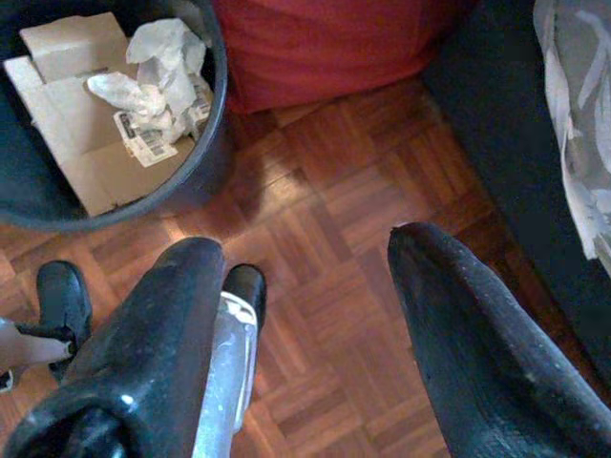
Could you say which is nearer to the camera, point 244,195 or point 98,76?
point 98,76

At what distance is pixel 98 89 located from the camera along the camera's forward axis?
18.75 inches

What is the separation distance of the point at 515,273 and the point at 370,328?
0.260m

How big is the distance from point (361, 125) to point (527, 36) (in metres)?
0.269

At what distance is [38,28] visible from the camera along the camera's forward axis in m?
0.434

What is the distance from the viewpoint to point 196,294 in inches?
2.85

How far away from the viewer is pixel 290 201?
0.637m

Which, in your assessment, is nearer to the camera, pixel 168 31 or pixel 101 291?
pixel 168 31

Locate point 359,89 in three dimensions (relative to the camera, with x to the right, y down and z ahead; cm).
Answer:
(8.3, -20.0, 55.8)

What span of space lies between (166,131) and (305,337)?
0.385m

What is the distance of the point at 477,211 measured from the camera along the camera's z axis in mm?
638

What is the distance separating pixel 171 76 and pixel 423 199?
0.419 m

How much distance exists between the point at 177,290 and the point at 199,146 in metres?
0.339

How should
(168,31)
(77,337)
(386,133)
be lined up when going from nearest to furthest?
(168,31), (77,337), (386,133)

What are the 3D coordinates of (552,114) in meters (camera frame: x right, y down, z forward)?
(0.270, -0.121, 0.410)

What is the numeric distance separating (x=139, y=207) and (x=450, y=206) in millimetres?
478

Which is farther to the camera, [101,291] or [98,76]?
[101,291]

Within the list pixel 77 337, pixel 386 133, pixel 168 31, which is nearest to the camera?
pixel 168 31

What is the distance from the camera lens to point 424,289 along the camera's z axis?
78mm

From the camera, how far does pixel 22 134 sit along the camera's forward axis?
0.452 m

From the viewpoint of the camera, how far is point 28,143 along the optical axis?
45.3 centimetres

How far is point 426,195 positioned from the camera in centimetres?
63.0

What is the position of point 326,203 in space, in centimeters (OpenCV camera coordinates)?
(4.0, -3.7, 64.0)
